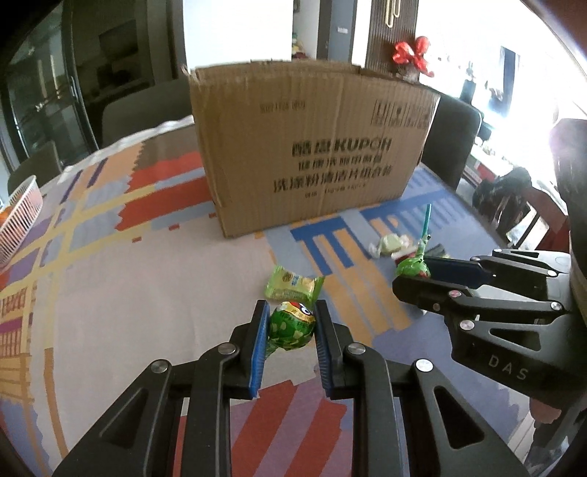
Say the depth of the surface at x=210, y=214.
About 24.5 cm.
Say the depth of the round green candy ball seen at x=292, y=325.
About 10.3 cm.
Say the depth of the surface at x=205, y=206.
About 25.3 cm.
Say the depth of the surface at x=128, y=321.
About 16.0 cm.
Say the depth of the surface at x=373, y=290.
About 19.1 cm.
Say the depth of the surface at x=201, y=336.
About 16.1 cm.
